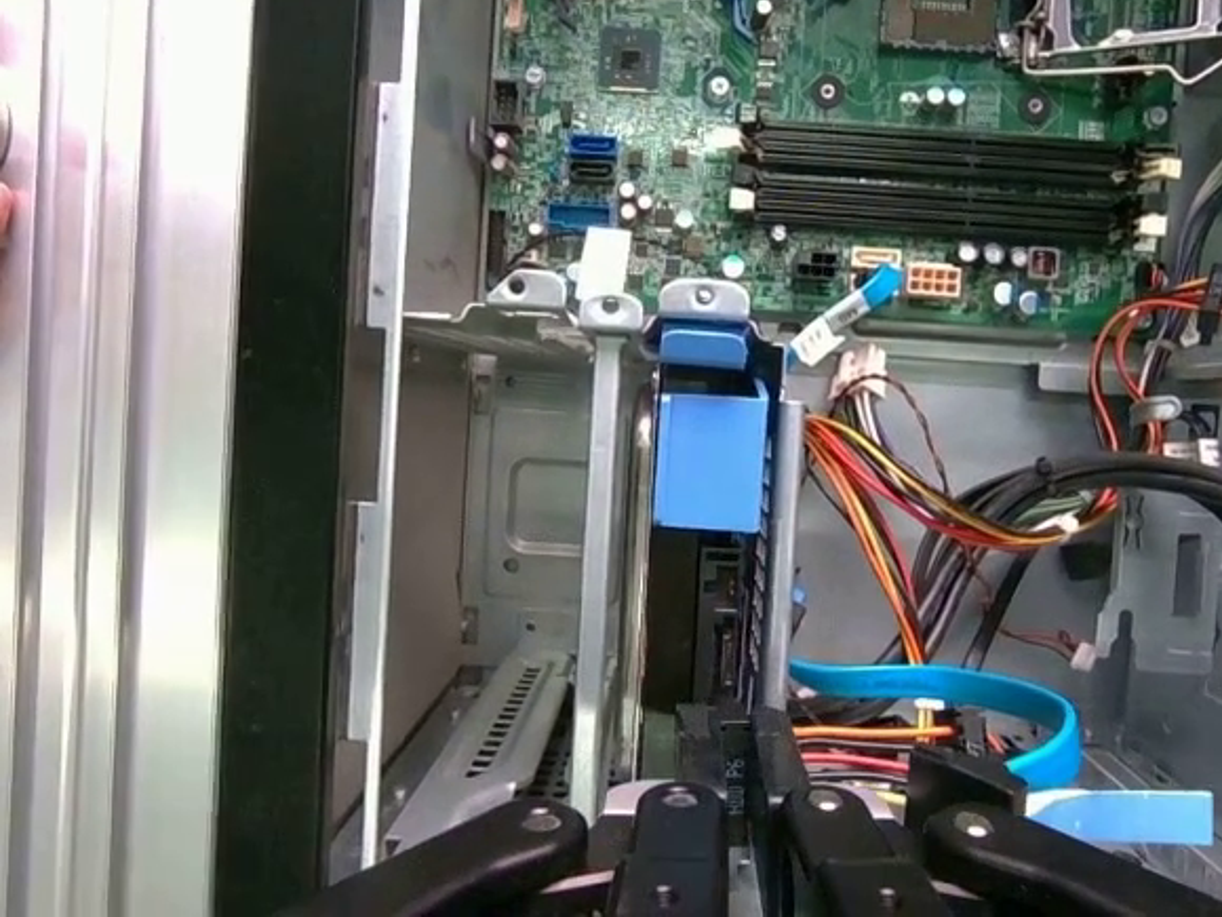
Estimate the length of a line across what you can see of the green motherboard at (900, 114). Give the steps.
Real size ≈ 24.1 cm
Edge pixels: (492, 101), (1168, 124)
Size in the image = √((1168 - 492)² + (124 - 101)²) = 676 px
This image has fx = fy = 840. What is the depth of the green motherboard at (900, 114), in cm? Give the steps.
Distance from the camera = focal length · real size / size in the image = 840 · 24.1 / 676 = 29.9 cm
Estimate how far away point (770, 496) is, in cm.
17.1
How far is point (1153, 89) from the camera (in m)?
0.295
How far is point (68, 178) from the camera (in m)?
0.318
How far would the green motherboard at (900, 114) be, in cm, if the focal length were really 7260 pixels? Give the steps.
Distance from the camera = focal length · real size / size in the image = 7260 · 24.1 / 676 = 258.8 cm
